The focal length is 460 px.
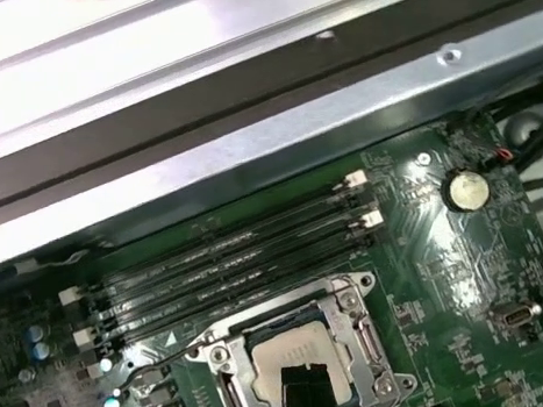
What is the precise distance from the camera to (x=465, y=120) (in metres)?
0.24

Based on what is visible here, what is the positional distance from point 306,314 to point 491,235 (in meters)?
0.10

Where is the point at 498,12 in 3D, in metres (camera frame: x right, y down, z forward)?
(0.045, -0.038, 0.089)

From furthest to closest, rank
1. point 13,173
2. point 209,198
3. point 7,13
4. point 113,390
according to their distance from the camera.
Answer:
point 7,13 → point 113,390 → point 209,198 → point 13,173

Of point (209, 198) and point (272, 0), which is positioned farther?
point (272, 0)

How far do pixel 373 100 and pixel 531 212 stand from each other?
19.1 cm

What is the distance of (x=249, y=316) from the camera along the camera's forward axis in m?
0.23

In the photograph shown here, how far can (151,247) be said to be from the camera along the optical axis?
234mm

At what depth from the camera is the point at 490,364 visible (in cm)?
23.2

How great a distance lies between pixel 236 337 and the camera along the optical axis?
0.739 feet

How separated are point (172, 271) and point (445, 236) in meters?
0.14

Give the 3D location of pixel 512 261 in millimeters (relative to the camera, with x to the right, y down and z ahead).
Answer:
(125, 30, 236)

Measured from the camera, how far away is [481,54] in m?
0.09

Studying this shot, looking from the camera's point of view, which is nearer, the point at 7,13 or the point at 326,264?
the point at 326,264

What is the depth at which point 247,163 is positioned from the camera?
0.09 m

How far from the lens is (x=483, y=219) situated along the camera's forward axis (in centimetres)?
23.7

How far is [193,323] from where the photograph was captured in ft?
0.76

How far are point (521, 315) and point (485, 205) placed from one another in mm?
57

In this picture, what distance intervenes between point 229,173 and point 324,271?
0.15 meters

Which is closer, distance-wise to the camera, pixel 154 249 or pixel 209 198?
pixel 209 198

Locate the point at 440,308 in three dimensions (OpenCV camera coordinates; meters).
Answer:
(0.086, 0.054, 0.234)

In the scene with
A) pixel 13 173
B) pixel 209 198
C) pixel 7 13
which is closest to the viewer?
pixel 13 173

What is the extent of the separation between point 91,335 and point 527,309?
210 mm
